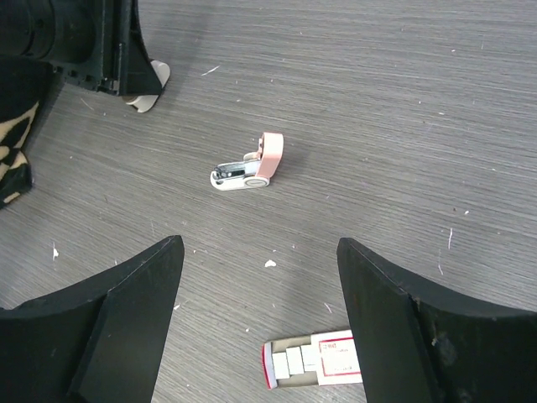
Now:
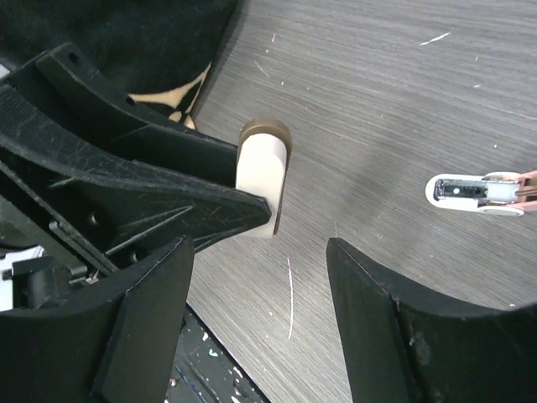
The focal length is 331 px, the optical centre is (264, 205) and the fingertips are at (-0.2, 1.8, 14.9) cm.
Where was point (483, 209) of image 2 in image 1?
[244, 182]
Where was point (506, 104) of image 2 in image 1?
[256, 110]
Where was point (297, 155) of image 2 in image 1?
[119, 171]
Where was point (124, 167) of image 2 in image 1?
out of view
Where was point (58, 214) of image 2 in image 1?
out of view
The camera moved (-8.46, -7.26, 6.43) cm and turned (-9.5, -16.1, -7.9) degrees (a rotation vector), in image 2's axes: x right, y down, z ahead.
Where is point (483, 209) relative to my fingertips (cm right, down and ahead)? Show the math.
Same point in image 1: (244, 182)
Lens distortion: small
Without the rotation = (244, 182) rotated by (9.5, 16.1, 7.9) degrees = (346, 128)
Parallax in x = 346 - 483 = -137 px
Pixels from centre = 346 - 264 = 82 px
Depth = (focal length * move right - pixels from centre * move ahead) / parallax = (331 * (-8.46) - 82 * 6.43) / (-137) = (-2800.26 - 527.26) / (-137) = -3327.52 / (-137) = 24.3 cm
Right of the camera ≈ 16.4 cm
Down from the camera ≈ 0.3 cm
Offset = (right, down, depth) - fingertips = (16.4, 0.3, 24.3) - (-0.2, 1.8, 14.9) = (16.6, -1.5, 9.4) cm
Between the fingers? no
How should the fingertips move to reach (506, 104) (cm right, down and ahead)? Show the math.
Same point in image 1: (256, 110)
Lens distortion: small
Without the rotation = (256, 110) rotated by (9.5, 16.1, 7.9) degrees = (373, 48)
Parallax in x = 373 - 506 = -133 px
Pixels from centre = 373 - 264 = 109 px
Depth = (focal length * move right - pixels from centre * move ahead) / parallax = (331 * (-8.46) - 109 * 6.43) / (-133) = (-2800.26 - 700.87) / (-133) = -3501.13 / (-133) = 26.3 cm
Right of the camera ≈ 19.6 cm
Down from the camera ≈ -8.1 cm
Offset = (right, down, depth) - fingertips = (19.6, -8.1, 26.3) - (-0.2, 1.8, 14.9) = (19.8, -9.9, 11.4) cm
Between the fingers? no
